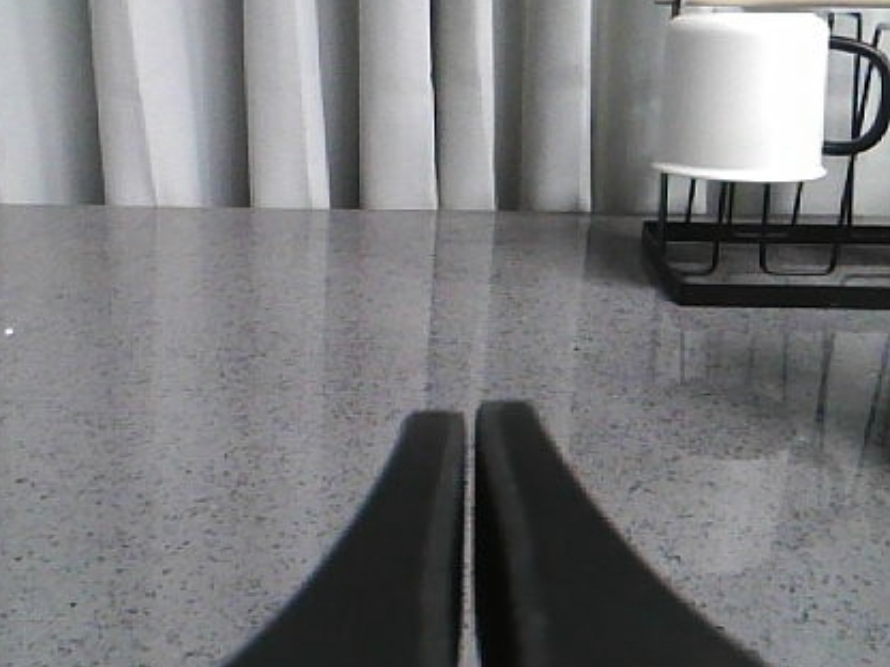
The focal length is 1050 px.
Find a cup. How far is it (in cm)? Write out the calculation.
Location: (741, 116)
Edges: (770, 180), (779, 14)
Size in pixels = √((779 − 770)² + (180 − 14)²) = 166 px
Actual size ≈ 8.7 cm
Depth = focal length × actual size ÷ size in pixels = 1050 × 8.7 ÷ 166 = 55.0 cm
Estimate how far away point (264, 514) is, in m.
0.376
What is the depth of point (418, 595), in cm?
7.8
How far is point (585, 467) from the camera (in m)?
0.413
